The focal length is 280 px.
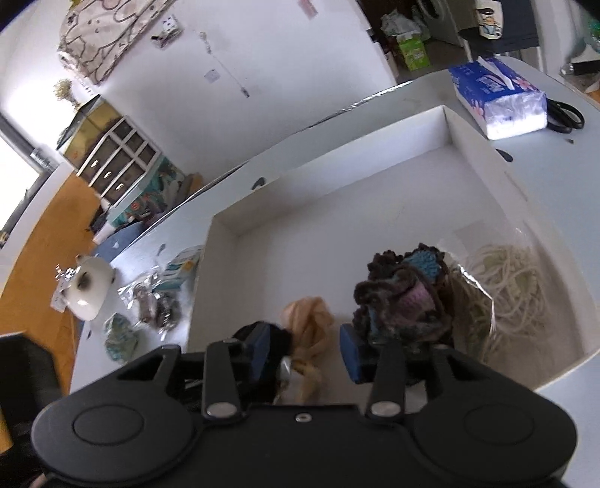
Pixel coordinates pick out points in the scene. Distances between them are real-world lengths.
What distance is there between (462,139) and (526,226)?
0.121 m

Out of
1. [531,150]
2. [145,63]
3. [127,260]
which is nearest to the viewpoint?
[531,150]

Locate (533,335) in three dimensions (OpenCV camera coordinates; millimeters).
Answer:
(144, 47, 129)

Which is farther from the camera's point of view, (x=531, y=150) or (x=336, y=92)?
(x=336, y=92)

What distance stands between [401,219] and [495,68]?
0.233 m

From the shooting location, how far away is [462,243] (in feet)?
0.691

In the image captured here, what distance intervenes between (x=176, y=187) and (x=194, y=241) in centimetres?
100.9

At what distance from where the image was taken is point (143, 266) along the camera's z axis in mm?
539

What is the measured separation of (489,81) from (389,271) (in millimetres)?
264

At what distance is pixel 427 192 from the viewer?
25.7 centimetres

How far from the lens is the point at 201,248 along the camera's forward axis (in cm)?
42.2

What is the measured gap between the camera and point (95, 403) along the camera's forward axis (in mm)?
46

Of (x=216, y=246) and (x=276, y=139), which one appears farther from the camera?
(x=276, y=139)

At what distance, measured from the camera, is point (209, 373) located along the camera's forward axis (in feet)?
0.236

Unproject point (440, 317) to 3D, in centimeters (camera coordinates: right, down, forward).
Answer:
(6.9, 2.9, 13.2)

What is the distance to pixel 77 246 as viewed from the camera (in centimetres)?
113.6

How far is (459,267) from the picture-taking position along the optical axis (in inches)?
6.64

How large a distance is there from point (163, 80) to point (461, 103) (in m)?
1.232

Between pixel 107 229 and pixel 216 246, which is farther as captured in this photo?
pixel 107 229

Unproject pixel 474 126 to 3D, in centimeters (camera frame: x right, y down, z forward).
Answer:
(20.5, -16.4, 26.7)

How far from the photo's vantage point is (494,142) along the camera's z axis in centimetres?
24.1

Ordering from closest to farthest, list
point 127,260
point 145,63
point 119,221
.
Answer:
point 127,260 < point 145,63 < point 119,221

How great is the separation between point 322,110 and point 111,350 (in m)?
1.235
